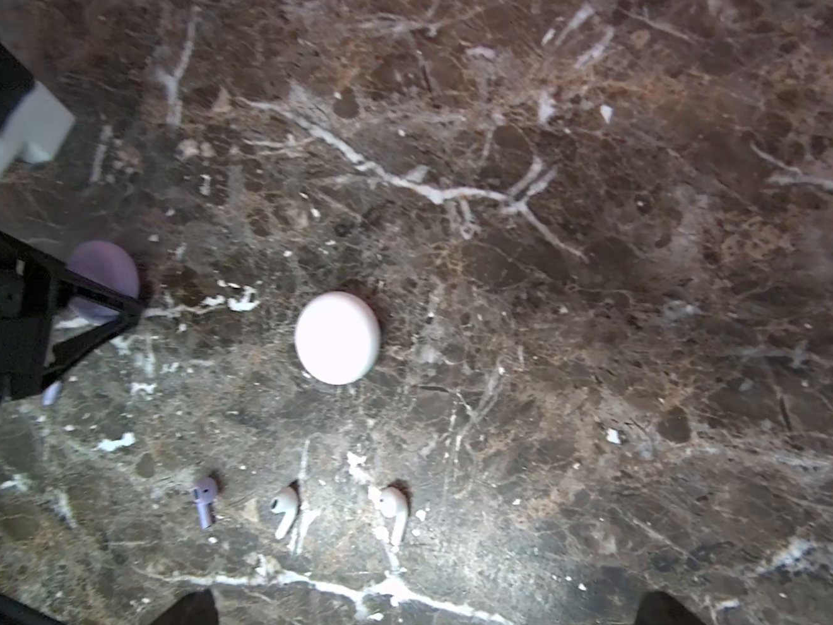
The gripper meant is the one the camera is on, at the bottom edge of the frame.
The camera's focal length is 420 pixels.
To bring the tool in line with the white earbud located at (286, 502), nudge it left.
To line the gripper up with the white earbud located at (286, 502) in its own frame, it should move 0.088 meters to the left and 0.102 meters down.
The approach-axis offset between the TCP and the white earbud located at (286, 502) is 0.142 meters.
